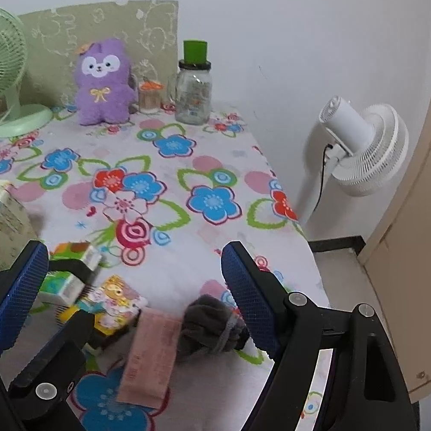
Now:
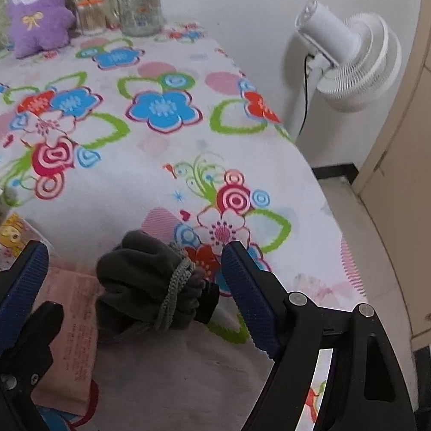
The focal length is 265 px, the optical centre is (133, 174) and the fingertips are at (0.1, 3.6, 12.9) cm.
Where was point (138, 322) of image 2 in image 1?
[204, 347]
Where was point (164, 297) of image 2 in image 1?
[222, 332]
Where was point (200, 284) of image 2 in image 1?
[241, 326]
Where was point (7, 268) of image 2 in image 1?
[114, 312]
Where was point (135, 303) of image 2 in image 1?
[205, 336]
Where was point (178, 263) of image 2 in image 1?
[231, 314]
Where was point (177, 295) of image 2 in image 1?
[229, 331]
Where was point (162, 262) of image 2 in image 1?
[222, 313]
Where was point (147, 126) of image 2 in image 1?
[203, 217]
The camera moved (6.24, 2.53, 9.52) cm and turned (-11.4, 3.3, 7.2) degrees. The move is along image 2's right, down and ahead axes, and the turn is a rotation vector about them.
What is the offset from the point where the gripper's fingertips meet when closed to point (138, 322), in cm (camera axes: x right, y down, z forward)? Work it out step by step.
Same point in image 1: (204, 347)
Lens distortion: too large to triangulate
Estimated depth ≈ 12.3 cm
Right of the camera ≈ 0.3 cm
Down from the camera ≈ 7.7 cm
Offset = (right, down, depth) - fingertips = (0.3, 7.7, 12.3) - (0.1, 3.6, 12.9) = (0.2, 4.1, -0.6) cm
If I closed now, would that point be between the fingertips? no
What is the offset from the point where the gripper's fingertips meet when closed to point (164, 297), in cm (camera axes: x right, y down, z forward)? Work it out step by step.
Same point in image 1: (222, 332)
Lens distortion: too large to triangulate
Estimated depth ≈ 11.7 cm
Right of the camera ≈ 1.5 cm
Down from the camera ≈ 5.9 cm
Offset = (right, down, depth) - fingertips = (1.5, 5.9, 11.7) - (0.1, 3.6, 12.9) = (1.4, 2.3, -1.2) cm
If I closed now, would that point be between the fingertips? no
